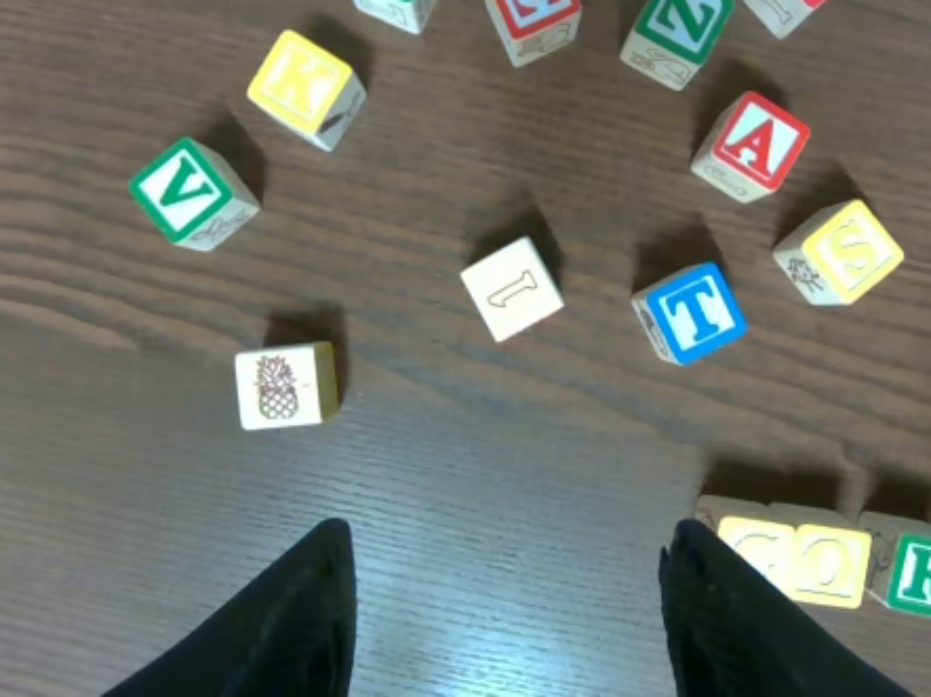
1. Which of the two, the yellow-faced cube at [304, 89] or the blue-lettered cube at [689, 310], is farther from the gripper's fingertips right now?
The yellow-faced cube
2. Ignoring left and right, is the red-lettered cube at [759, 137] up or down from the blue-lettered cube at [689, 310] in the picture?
Up
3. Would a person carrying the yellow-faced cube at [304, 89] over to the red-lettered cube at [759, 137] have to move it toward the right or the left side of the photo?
Right
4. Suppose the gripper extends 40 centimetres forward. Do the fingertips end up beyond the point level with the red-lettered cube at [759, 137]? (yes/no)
Yes
